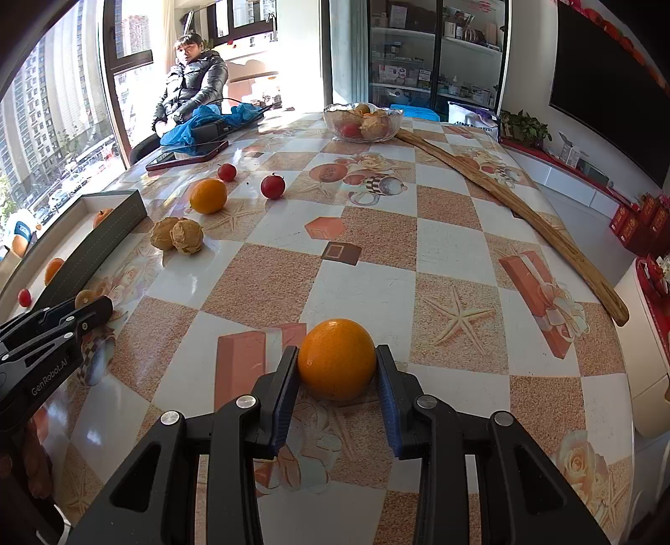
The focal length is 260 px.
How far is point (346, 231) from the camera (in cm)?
19.4
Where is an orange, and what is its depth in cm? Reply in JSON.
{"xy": [336, 356], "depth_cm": 9.7}
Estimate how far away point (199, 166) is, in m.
0.31
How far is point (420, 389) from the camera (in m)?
0.09
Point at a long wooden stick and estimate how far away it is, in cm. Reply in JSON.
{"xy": [557, 239], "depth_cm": 17.4}
